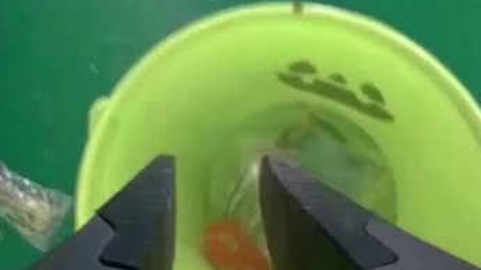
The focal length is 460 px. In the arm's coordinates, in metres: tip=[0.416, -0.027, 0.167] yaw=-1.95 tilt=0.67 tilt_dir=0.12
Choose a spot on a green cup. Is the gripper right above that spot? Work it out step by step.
Green cup: pixel (267, 56)
Where the gripper would land: (306, 194)
Offset right in the image ≈ -0.005 m
Offset up in the image ≈ 0.058 m
Image right, in the arm's axes = (cos(yaw), sin(yaw)) = (cos(-1.95), sin(-1.95)) = (-0.370, -0.929)
Image up, in the arm's axes = (-sin(yaw), cos(yaw)) = (0.929, -0.370)
Move = offset right × image right + offset up × image up = -0.005 × (-0.370, -0.929) + 0.058 × (0.929, -0.370) = (0.056, -0.017) m
Target = tip + move = (0.416, -0.027) + (0.056, -0.017) = (0.472, -0.044) m
Distance to move = √(0.056² + (-0.017)²) = 0.059 m
Lined up (within 0.02 m)? 0.059 ≥ 0.02, so no
